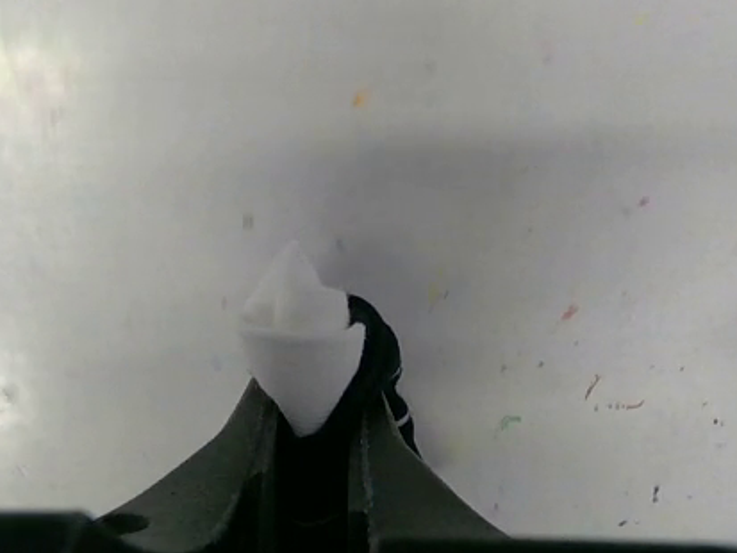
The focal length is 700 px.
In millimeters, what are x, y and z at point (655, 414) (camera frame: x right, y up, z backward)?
(98, -47, -237)

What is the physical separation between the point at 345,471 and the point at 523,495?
0.12m

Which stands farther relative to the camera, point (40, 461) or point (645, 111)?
point (645, 111)

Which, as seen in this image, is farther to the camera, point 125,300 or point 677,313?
point 677,313

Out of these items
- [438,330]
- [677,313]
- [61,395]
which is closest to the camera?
[61,395]

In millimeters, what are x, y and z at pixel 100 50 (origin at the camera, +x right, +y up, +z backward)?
(-65, 54, -170)

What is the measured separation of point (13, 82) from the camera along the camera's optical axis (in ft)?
0.54

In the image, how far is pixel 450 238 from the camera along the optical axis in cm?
20.4

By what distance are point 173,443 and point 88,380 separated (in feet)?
0.10

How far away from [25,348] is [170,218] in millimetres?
50

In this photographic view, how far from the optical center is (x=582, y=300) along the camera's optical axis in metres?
0.22

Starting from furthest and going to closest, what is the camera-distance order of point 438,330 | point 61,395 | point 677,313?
point 677,313
point 438,330
point 61,395

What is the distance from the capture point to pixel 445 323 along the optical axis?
20.8 centimetres

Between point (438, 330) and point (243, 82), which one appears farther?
point (438, 330)

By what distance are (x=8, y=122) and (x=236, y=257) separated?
0.209 feet

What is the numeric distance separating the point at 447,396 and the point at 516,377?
0.078 feet

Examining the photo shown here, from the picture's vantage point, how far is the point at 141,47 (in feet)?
0.57

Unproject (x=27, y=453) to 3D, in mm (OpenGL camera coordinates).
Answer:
(-90, -47, -179)

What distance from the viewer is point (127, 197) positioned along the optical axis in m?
0.18

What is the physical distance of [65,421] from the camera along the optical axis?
0.18 m

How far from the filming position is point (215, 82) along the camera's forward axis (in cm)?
17.9

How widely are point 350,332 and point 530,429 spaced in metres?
0.12

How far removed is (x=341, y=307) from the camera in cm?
13.1
